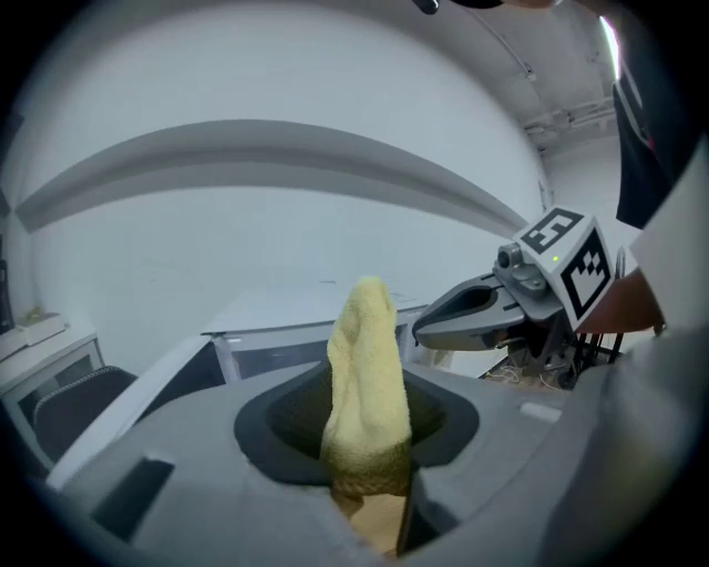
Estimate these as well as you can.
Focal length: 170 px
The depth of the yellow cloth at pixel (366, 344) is 3.3 inches.
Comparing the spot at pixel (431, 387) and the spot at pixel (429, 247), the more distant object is the spot at pixel (429, 247).
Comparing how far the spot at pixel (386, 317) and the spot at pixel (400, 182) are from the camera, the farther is the spot at pixel (400, 182).
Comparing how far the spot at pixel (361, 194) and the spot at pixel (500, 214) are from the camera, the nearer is the spot at pixel (361, 194).
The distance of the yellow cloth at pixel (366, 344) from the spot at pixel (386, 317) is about 0.8 inches.
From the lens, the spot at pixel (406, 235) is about 29.2 inches away.
